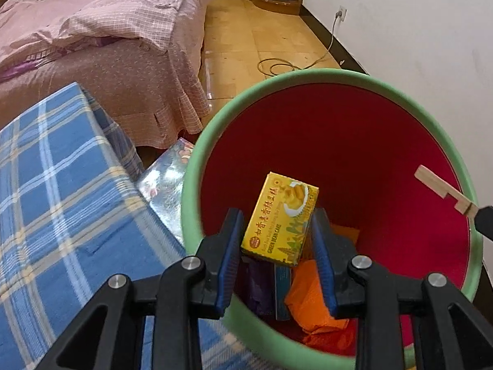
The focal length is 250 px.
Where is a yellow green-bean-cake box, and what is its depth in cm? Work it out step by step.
Pixel: (280, 224)
Edge pixels: (267, 260), (295, 179)
Span in pixels = √((295 - 267)² + (260 - 179)²) = 86 px
Actual span ≈ 4.0 cm
Depth = focal length · actual span / span in pixels = 250 · 4.0 / 86 = 11.6 cm
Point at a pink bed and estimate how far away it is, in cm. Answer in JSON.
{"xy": [90, 29], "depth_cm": 47.9}
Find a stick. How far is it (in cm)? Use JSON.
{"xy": [441, 188], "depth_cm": 15.9}
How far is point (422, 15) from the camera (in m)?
0.771
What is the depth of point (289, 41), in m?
1.698
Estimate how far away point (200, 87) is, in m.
0.717
